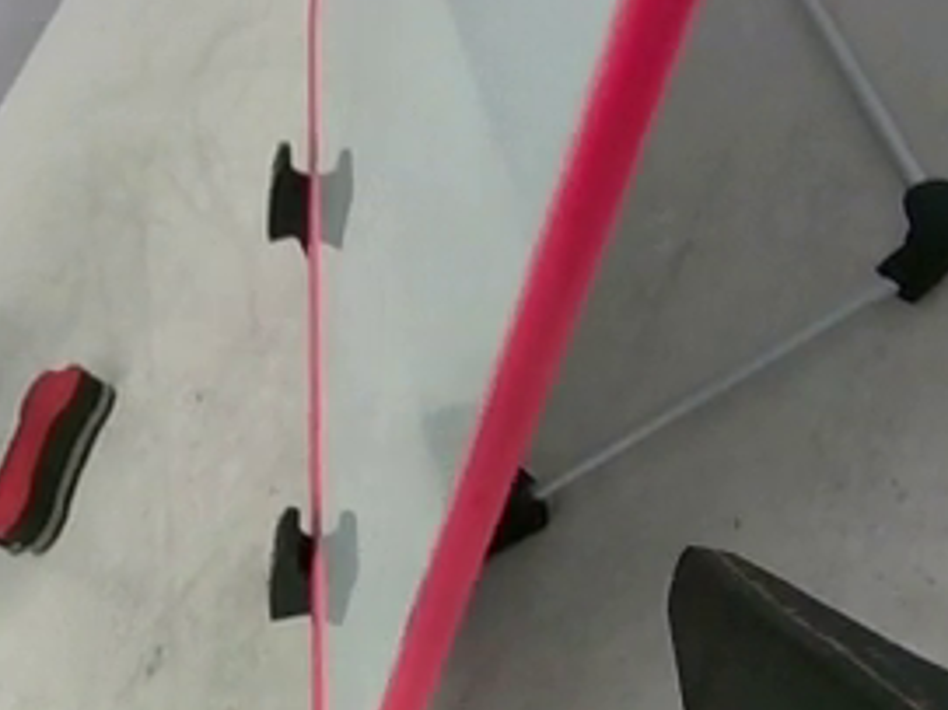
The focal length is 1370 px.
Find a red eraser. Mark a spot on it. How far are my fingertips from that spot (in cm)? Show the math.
Where the fingertips would meet: at (278, 592), depth ≈ 14.9 cm
Red eraser: at (64, 410), depth ≈ 50.9 cm
Ahead = object depth - fingertip depth = 50.9 - 14.9 = 36.0 cm
Right of the fingertips ≈ -8.3 cm
Down from the fingertips ≈ -2.5 cm
Total distance = √(ahead² + right² + down²) = √(36.0² + (-8.3)² + (-2.5)²) = 37.0 cm
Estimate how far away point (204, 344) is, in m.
0.489
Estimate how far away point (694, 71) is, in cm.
35.5
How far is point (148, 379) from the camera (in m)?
0.508
